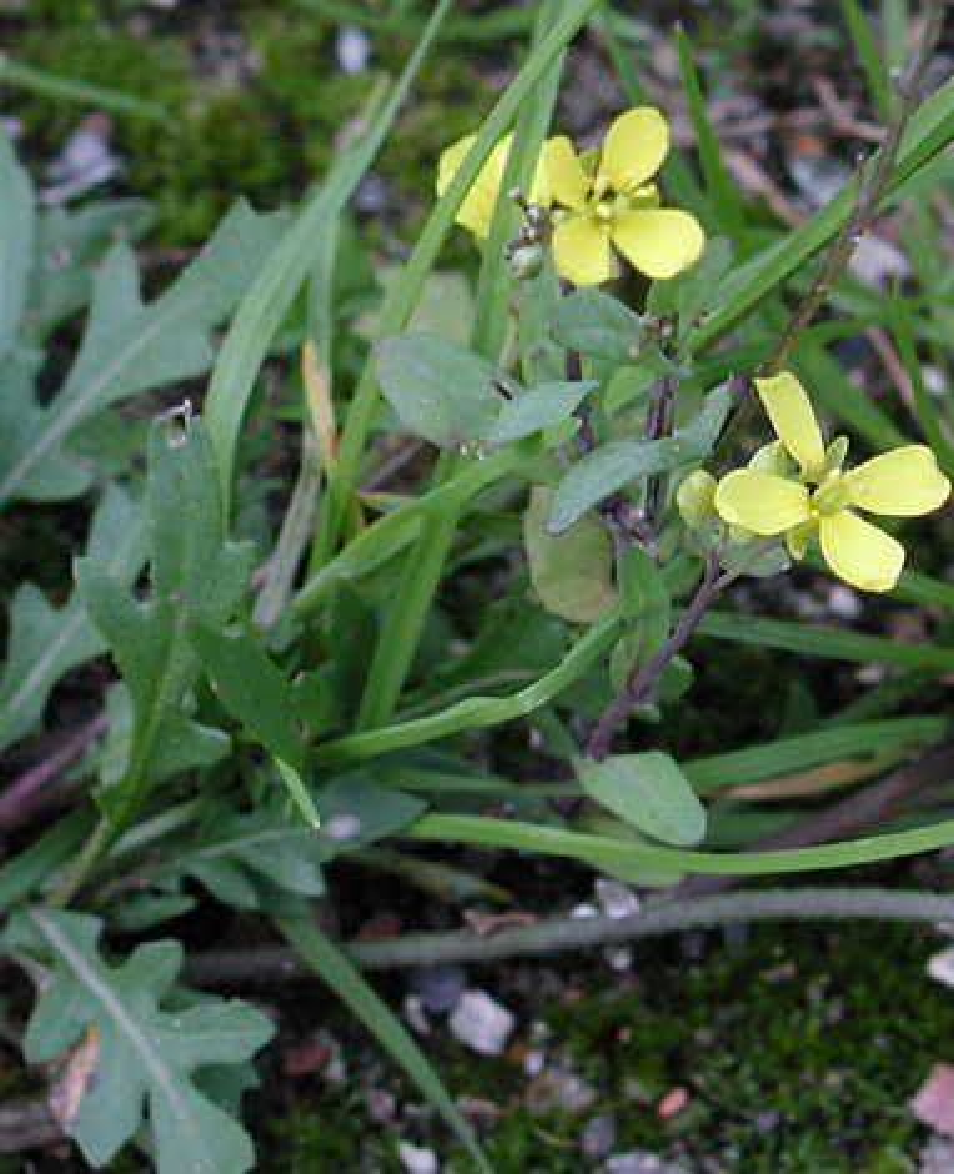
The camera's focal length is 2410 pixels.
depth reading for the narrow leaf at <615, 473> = 0.189 m
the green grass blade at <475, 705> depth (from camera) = 0.210 m
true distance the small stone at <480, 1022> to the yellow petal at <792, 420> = 0.091 m
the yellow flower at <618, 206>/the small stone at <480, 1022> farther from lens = The small stone
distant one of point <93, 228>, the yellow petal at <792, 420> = Point <93, 228>
